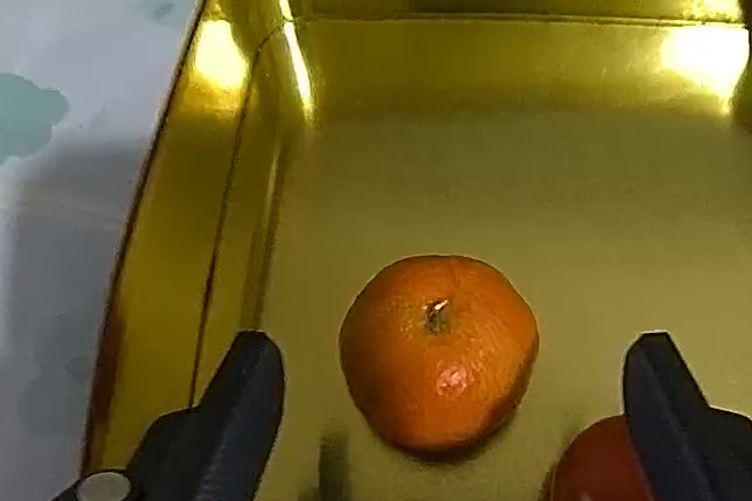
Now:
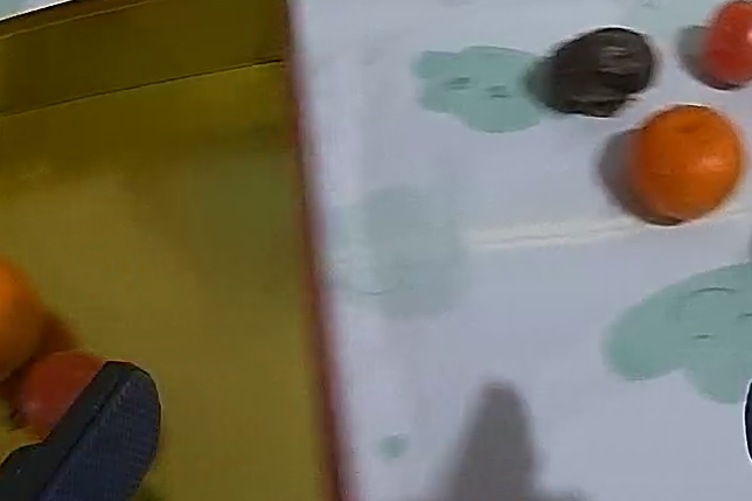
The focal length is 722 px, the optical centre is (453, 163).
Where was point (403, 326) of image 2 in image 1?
out of view
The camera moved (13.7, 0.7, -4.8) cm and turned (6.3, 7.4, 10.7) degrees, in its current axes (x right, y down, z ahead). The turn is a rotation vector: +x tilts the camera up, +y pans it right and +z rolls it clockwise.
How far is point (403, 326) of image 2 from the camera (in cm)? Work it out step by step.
In image 1: out of view, so can't triangulate
Depth ~ 21.1 cm
